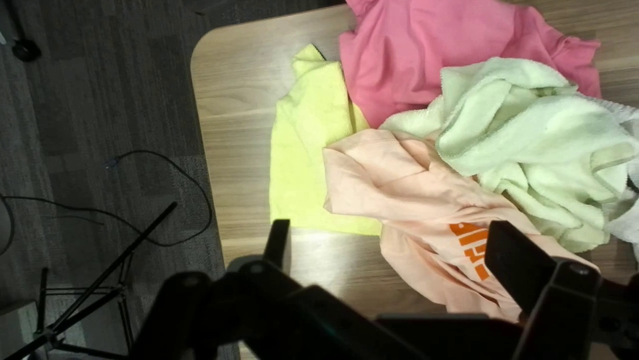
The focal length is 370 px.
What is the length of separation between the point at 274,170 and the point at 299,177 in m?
0.03

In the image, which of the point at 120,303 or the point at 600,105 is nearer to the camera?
the point at 600,105

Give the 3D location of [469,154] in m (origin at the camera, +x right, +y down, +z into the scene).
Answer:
(0.140, -0.026, 0.345)

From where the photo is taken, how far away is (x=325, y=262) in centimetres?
48.9

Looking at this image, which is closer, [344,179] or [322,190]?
[344,179]

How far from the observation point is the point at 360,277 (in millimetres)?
486

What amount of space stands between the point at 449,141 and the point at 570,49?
18.0 centimetres

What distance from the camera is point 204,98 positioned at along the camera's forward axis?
0.48m

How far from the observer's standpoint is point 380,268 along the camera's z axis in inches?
18.87

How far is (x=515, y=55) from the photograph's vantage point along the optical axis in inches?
15.27

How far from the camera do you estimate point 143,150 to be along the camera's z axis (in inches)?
51.00

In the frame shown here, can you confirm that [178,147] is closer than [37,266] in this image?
Yes

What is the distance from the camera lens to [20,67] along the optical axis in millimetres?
1313

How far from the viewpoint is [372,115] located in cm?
43.6

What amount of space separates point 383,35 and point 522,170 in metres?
0.21

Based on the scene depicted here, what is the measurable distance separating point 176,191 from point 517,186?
116.0 centimetres

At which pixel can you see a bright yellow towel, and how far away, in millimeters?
(309, 170), 462 millimeters

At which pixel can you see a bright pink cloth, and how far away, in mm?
(424, 45), 395 mm

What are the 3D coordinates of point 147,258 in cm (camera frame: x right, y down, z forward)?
(-64.6, 28.3, 136.3)
